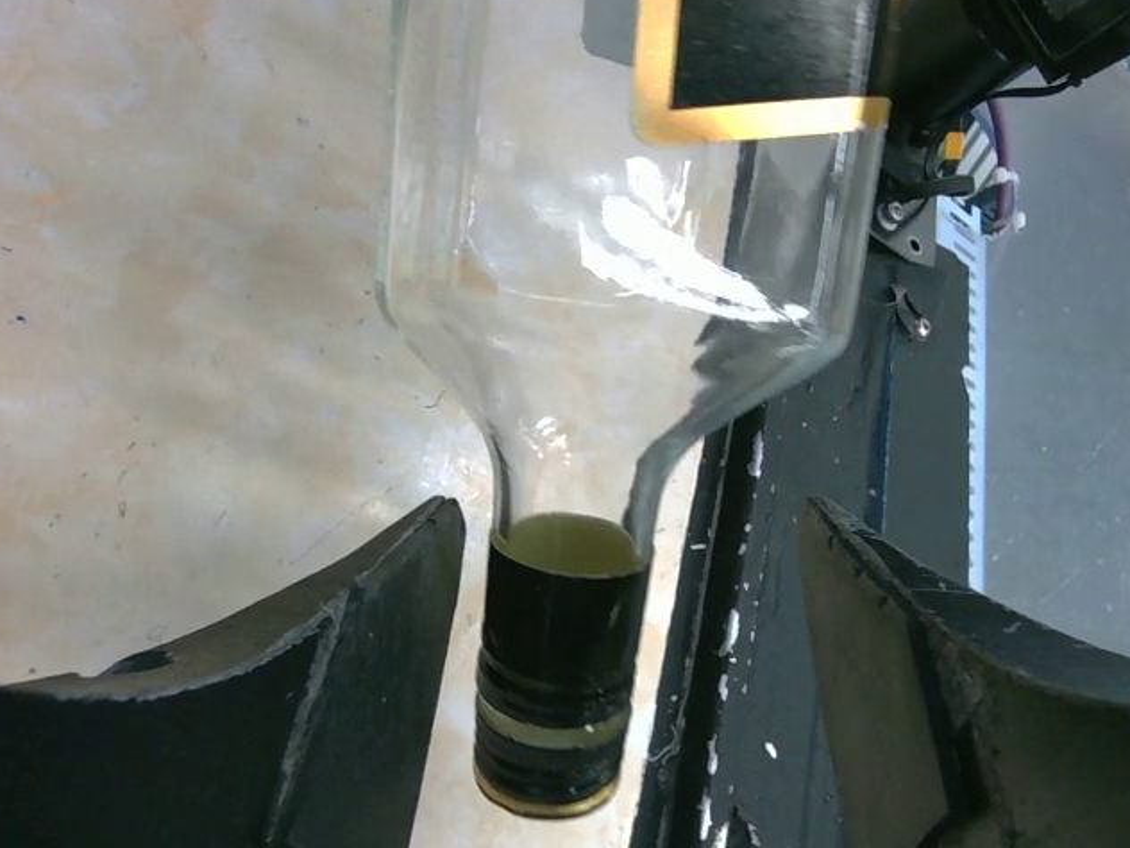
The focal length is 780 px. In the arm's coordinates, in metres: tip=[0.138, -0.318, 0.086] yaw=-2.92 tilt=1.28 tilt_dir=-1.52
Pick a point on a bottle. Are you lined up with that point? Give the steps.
Bottle: pixel (565, 297)
Spot straight below the gripper: (490, 578)
Offset right in the image ≈ -0.036 m (as if seen from straight overhead; perspective puts the point's pixel right of the landing spot)
Offset up in the image ≈ 0.014 m
Image right, in the arm's axes = (cos(yaw), sin(yaw)) = (cos(-2.92), sin(-2.92)) = (-0.976, -0.220)
Image up, in the arm's axes = (-sin(yaw), cos(yaw)) = (0.220, -0.976)
Move = offset right × image right + offset up × image up = -0.036 × (-0.976, -0.220) + 0.014 × (0.220, -0.976) = (0.038, -0.006) m
Goal = tip + move = (0.138, -0.318) + (0.038, -0.006) = (0.176, -0.324) m
Length of the move = √(0.038² + (-0.006)²) = 0.038 m
Lined up (within 0.02 m)? 0.038 ≥ 0.02, so no
